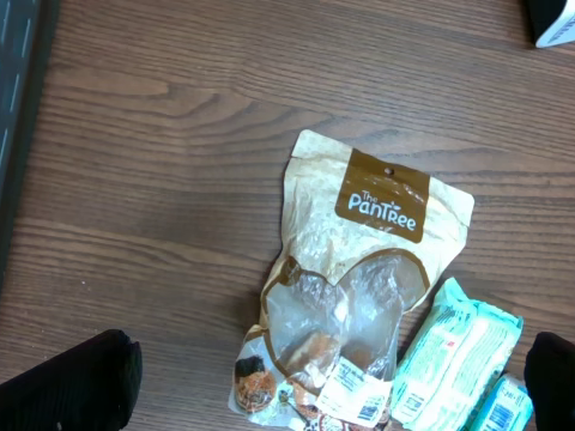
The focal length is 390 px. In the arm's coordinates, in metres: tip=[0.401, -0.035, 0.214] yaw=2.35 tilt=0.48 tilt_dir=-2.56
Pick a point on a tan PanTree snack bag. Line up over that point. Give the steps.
Tan PanTree snack bag: at (376, 219)
Where the gripper would land: (292, 264)
Gap right in the image ≈ 0.061 m
Gap up in the image ≈ 0.034 m
Image right, in the arm's axes = (cos(yaw), sin(yaw)) = (cos(2.35), sin(2.35)) = (-0.703, 0.711)
Image up, in the arm's axes = (-sin(yaw), cos(yaw)) = (-0.711, -0.703)
Move = gap right · image right + gap up · image up = 0.061 · (-0.703, 0.711) + 0.034 · (-0.711, -0.703) = (-0.067, 0.019) m
Target = tip + move = (0.401, -0.035) + (-0.067, 0.019) = (0.334, -0.016) m
Length of the move = √((-0.067)² + 0.019²) = 0.070 m
Lined up before moving (within 0.02 m)? 0.070 ≥ 0.02, so no
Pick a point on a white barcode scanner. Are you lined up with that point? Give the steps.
White barcode scanner: at (568, 19)
Where the gripper would land: (292, 264)
Gap right in the image ≈ 0.203 m
Gap up in the image ≈ 0.186 m
Image right, in the arm's axes = (cos(yaw), sin(yaw)) = (cos(2.35), sin(2.35)) = (-0.703, 0.711)
Image up, in the arm's axes = (-sin(yaw), cos(yaw)) = (-0.711, -0.703)
Move = gap right · image right + gap up · image up = 0.203 · (-0.703, 0.711) + 0.186 · (-0.711, -0.703) = (-0.275, 0.014) m
Target = tip + move = (0.401, -0.035) + (-0.275, 0.014) = (0.126, -0.021) m
Length of the move = √((-0.275)² + 0.014²) = 0.275 m
Lined up (within 0.02 m)? 0.275 ≥ 0.02, so no
